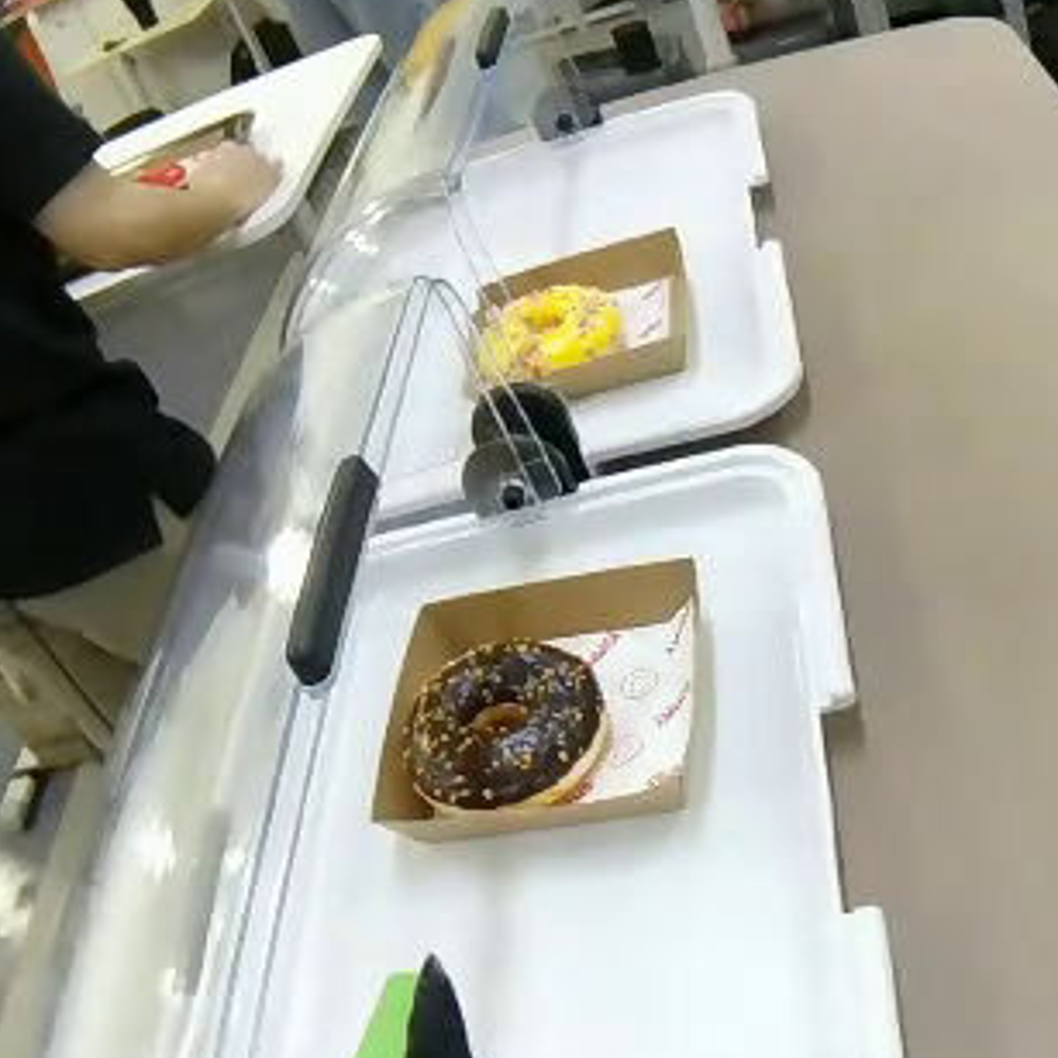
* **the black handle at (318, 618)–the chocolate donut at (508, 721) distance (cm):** 19.6
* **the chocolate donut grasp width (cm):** 8.9
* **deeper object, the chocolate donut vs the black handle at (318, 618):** chocolate donut
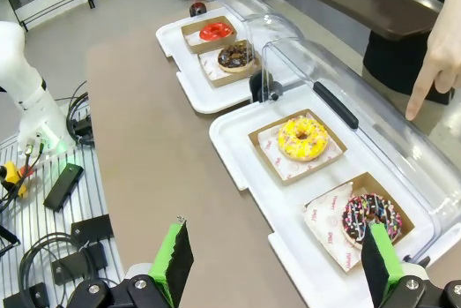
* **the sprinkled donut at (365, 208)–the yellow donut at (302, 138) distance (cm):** 19.5
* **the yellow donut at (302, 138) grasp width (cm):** 9.1
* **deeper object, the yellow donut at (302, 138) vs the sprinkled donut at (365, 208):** yellow donut
